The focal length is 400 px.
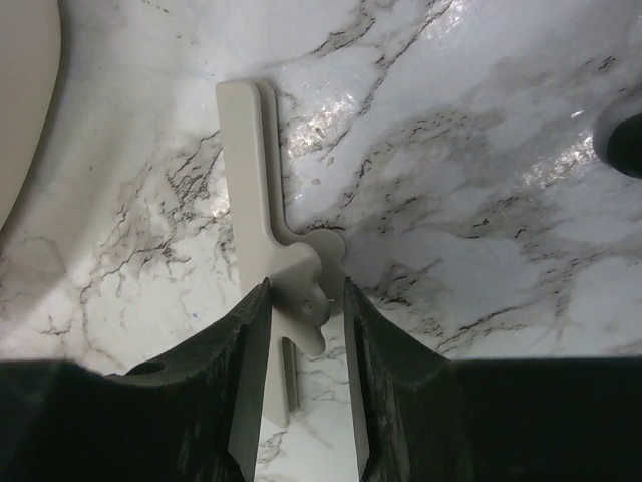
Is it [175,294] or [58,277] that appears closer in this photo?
[175,294]

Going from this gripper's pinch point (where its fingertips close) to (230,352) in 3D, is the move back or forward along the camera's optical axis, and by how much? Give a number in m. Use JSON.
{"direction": "back", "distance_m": 0.062}

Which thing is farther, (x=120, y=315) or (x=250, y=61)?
(x=120, y=315)

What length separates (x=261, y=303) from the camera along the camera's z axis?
0.125 meters

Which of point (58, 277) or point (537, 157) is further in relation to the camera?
point (58, 277)

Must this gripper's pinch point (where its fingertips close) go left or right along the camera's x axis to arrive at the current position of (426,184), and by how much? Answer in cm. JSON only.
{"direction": "right", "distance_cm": 4.1}

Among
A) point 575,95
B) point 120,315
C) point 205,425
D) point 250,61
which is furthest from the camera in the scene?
point 120,315

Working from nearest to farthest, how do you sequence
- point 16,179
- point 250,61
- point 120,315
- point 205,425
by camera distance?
point 205,425
point 250,61
point 16,179
point 120,315

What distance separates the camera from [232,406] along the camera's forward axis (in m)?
0.084

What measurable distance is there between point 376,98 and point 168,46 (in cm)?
7.9

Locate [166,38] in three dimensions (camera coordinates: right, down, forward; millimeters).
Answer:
(-57, -74, 141)

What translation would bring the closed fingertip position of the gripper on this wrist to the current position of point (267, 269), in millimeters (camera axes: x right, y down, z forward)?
(-15, -10, 2)

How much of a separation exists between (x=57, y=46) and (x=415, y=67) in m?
0.130

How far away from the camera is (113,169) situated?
169 mm

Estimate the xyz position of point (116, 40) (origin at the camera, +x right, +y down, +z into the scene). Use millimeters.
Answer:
(-78, -76, 147)

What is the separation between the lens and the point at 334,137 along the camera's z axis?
0.444ft

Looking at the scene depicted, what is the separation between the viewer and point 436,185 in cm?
13.1

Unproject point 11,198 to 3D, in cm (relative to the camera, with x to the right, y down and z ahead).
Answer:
(-14.2, -2.0, 17.6)

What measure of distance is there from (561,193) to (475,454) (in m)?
0.113

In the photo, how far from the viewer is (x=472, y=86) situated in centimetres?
11.7

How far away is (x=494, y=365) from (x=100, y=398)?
39 mm

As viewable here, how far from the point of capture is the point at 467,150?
0.124 metres

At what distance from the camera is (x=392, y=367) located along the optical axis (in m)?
0.075

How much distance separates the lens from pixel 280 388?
173 mm

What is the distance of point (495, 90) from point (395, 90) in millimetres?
29

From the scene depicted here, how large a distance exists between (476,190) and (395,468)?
9.3 cm

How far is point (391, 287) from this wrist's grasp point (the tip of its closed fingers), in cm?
3.2
